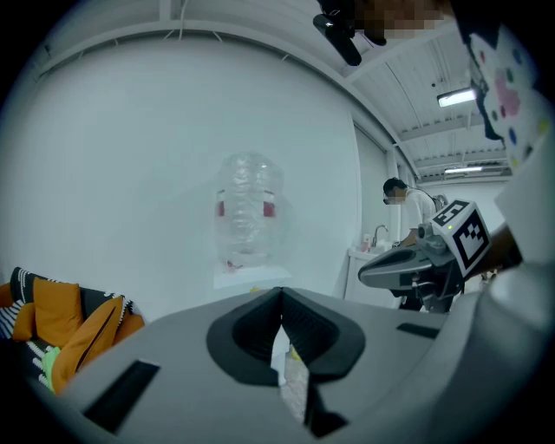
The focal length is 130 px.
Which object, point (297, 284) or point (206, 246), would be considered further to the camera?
point (297, 284)

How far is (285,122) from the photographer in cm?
82.7

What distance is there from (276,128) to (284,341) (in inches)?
49.58

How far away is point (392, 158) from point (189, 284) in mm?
3709

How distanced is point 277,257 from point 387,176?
2.889m

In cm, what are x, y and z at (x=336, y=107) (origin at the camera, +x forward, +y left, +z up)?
(113.1, -67.2, 132.9)

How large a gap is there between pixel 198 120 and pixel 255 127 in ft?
1.158

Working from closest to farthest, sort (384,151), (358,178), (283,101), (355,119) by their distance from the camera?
1. (283,101)
2. (358,178)
3. (355,119)
4. (384,151)

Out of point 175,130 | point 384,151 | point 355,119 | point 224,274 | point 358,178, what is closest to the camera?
point 224,274

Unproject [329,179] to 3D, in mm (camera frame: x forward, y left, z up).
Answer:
(1014, -430, 364)

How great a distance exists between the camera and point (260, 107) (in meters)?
0.737

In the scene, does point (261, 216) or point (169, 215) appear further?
point (169, 215)

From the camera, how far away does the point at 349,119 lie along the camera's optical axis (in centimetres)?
122.7

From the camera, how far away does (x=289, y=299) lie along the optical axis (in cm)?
9.0

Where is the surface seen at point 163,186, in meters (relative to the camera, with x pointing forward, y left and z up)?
(0.515, 0.569, 0.179)

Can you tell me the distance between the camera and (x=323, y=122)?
100.7 cm

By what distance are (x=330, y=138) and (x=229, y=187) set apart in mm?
1110

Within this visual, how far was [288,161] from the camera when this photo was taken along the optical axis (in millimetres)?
835

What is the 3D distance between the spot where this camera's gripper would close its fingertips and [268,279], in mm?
376

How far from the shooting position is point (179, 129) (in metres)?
0.527

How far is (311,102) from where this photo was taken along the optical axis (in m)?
0.954

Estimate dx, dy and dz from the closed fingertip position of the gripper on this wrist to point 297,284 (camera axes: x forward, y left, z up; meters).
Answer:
(0.761, -0.131, -0.381)

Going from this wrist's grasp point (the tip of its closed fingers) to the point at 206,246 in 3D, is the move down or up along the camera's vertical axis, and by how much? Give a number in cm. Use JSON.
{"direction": "down", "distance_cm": 6.9}

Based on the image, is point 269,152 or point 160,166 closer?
point 160,166

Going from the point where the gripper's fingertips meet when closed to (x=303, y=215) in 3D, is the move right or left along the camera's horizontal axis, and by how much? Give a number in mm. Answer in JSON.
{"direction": "right", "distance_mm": 163}

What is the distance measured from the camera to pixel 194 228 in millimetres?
589

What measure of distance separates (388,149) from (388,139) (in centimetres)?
27.6
